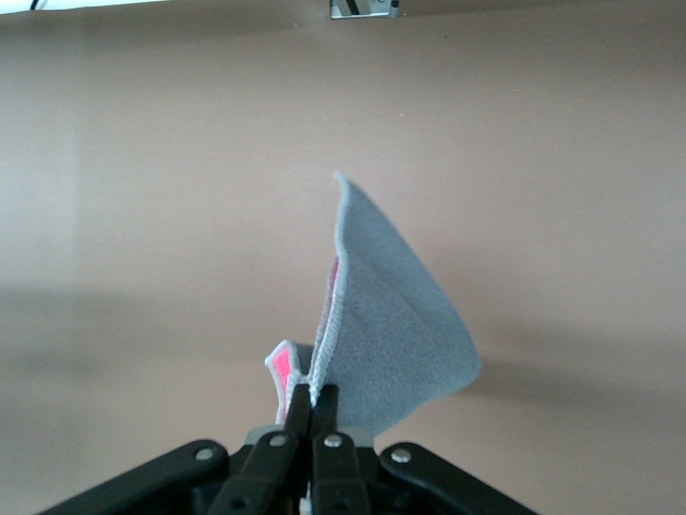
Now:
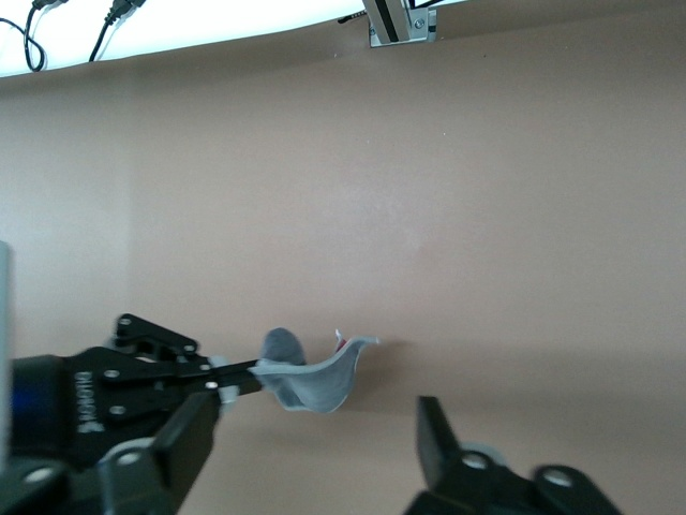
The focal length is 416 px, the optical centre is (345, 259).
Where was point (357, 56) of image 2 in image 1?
[317, 27]
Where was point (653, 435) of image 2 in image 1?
[577, 416]
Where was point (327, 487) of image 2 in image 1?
hidden
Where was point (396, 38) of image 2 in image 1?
[356, 10]
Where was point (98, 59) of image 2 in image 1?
[40, 8]
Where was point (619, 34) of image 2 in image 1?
[576, 25]
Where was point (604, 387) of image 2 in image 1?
[537, 372]
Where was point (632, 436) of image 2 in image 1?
[559, 417]
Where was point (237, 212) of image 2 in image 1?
[189, 184]
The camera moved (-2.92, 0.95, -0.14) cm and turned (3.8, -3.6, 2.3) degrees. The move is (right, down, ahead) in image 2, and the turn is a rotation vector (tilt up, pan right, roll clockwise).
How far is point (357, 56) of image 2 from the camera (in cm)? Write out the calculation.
Same point in image 1: (317, 27)
Lens distortion: small
Corrected for the turn = (317, 27) rotated by (-3.8, 3.6, -2.3) degrees = (335, 63)
Shift in x = 335 - 357 = -22 px
Pixels from centre = 335 - 345 = -10 px
Depth = (focal length * move right - pixels from centre * move ahead) / shift = (416 * (-2.92) - (-10) * (-0.14)) / (-22) = (-1214.72 - 1.4) / (-22) = -1216.12 / (-22) = 55.3 cm
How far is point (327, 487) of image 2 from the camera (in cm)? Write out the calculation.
Same point in image 1: hidden, so can't triangulate
Depth by eye ≈ 54.1 cm
